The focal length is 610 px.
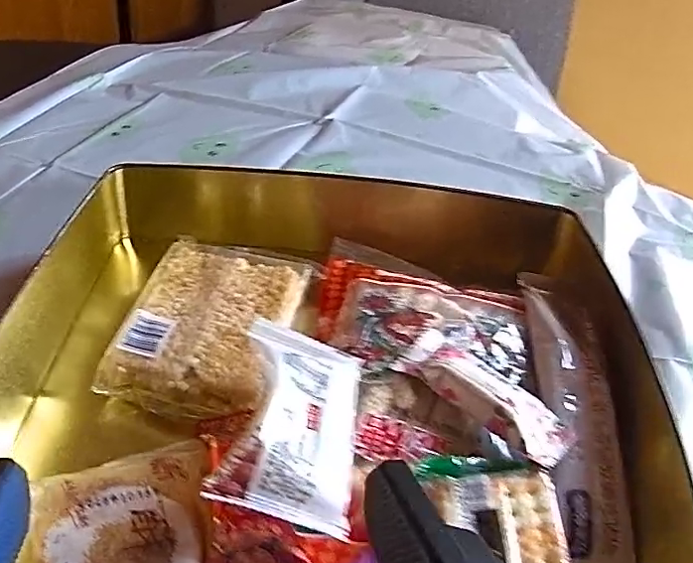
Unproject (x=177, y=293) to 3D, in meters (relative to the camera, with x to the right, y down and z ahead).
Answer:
(-0.082, 0.006, 0.289)

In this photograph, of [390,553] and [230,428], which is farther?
[230,428]

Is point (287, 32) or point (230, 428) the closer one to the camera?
point (230, 428)

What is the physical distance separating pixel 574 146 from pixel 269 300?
0.390 m

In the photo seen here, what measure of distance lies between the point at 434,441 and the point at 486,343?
65 mm

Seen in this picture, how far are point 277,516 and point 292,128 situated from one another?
1.233 feet

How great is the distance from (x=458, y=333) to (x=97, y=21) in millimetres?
1079

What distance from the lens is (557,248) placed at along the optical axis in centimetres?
34.7

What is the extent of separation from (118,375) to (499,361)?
174 millimetres

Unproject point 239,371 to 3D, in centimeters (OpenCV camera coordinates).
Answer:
(-4.5, 3.8, 25.3)

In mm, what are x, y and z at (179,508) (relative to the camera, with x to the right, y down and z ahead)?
(-56, 80, 198)

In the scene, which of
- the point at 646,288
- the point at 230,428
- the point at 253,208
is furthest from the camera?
the point at 646,288

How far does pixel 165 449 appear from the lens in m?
0.226

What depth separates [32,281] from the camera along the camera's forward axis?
242 mm

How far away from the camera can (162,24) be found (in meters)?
1.253

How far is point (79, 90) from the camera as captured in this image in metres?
0.544

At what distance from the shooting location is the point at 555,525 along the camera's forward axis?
0.204 meters

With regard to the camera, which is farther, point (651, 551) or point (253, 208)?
point (253, 208)

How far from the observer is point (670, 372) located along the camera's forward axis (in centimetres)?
31.9

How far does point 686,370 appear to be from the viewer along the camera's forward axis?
1.053ft

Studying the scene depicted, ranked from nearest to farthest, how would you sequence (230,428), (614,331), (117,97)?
(230,428)
(614,331)
(117,97)

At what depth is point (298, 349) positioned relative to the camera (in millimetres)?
244

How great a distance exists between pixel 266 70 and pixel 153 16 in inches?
31.85
